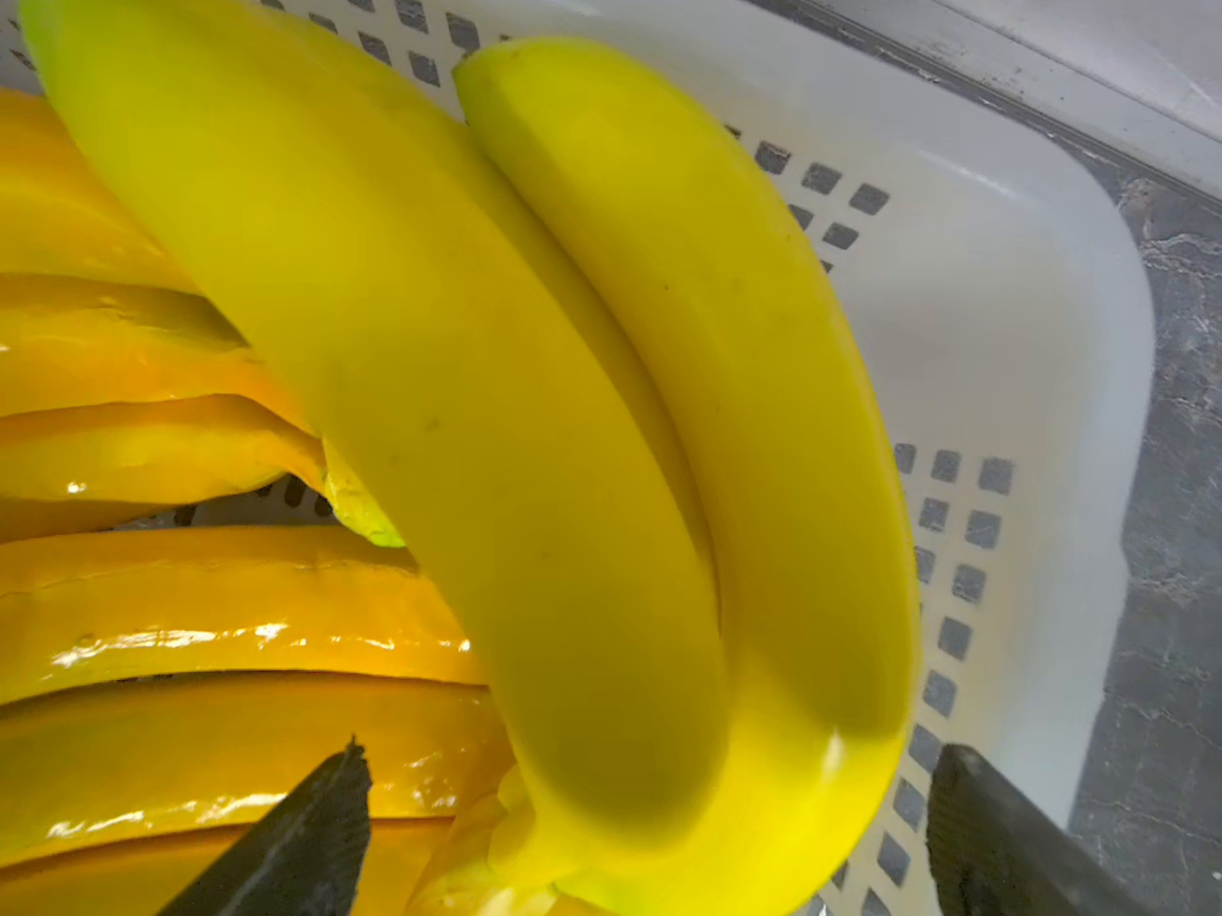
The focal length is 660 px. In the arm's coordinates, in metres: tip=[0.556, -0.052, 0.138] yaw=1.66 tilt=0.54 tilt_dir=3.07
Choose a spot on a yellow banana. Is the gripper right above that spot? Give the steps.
Yellow banana: pixel (115, 761)
Spot straight below the gripper: (651, 794)
Gap right in the image ≈ -0.112 m
Gap up in the image ≈ -0.016 m, ignoring height (the point only appears above the landing spot because of the viewpoint)
Image right, in the arm's axes = (cos(yaw), sin(yaw)) = (cos(1.66), sin(1.66)) = (-0.089, 0.996)
Image up, in the arm's axes = (-sin(yaw), cos(yaw)) = (-0.996, -0.089)
Move = gap right × image right + gap up × image up = -0.112 × (-0.089, 0.996) + (-0.016) × (-0.996, -0.089) = (0.026, -0.110) m
Goal = tip + move = (0.556, -0.052) + (0.026, -0.110) = (0.582, -0.162) m
Distance to move = √(0.026² + (-0.110)²) = 0.113 m
Lined up (within 0.02 m)? 0.113 ≥ 0.02, so no
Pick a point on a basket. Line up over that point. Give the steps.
Basket: pixel (971, 239)
Spot straight below the gripper: (651, 794)
Gap right in the image ≈ 0.063 m
Gap up in the image ≈ 0.085 m
Image right, in the arm's axes = (cos(yaw), sin(yaw)) = (cos(1.66), sin(1.66)) = (-0.089, 0.996)
Image up, in the arm's axes = (-sin(yaw), cos(yaw)) = (-0.996, -0.089)
Move = gap right × image right + gap up × image up = 0.063 × (-0.089, 0.996) + 0.085 × (-0.996, -0.089) = (-0.090, 0.055) m
Goal = tip + move = (0.556, -0.052) + (-0.090, 0.055) = (0.466, 0.003) m
Distance to move = √((-0.090)² + 0.055²) = 0.105 m
Lined up already (within 0.02 m)? 0.105 ≥ 0.02, so no
